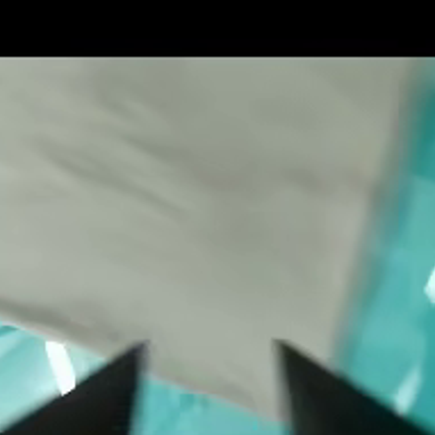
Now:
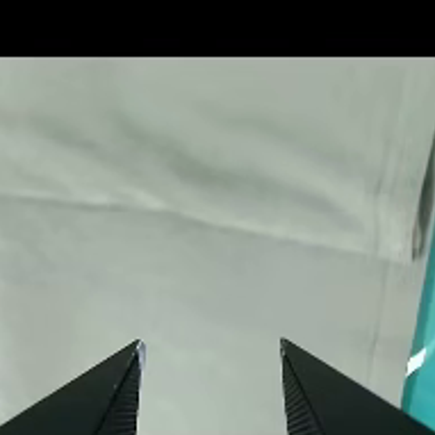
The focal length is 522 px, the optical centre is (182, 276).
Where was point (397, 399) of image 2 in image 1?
[376, 222]
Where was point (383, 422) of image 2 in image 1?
on the gripper
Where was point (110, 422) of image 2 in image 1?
on the gripper
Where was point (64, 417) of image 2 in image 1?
on the gripper
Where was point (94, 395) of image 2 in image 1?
on the gripper
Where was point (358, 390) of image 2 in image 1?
on the gripper
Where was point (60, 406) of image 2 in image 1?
on the gripper
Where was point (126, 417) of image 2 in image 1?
on the gripper
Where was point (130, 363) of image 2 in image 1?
on the gripper
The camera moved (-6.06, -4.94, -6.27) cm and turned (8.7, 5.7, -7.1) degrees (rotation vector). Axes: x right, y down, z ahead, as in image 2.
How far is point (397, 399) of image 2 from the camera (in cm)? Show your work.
Match in image 1: (376, 222)
Lens distortion: small
Without the rotation = (376, 222) rotated by (-8.7, -5.7, 7.1) degrees = (319, 322)
Parallax in x = 319 - 397 = -78 px
Pixels from centre = 319 - 182 = 137 px
Depth = (focal length * move right - pixels from centre * move ahead) / parallax = (522 * (-6.06) - 137 * (-6.27)) / (-78) = (-3163.32 - (-858.99)) / (-78) = -2304.33 / (-78) = 29.5 cm
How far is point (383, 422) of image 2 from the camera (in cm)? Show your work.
Match in image 1: it moves with the camera, so can't triangulate
Depth by eye ~ 11.2 cm
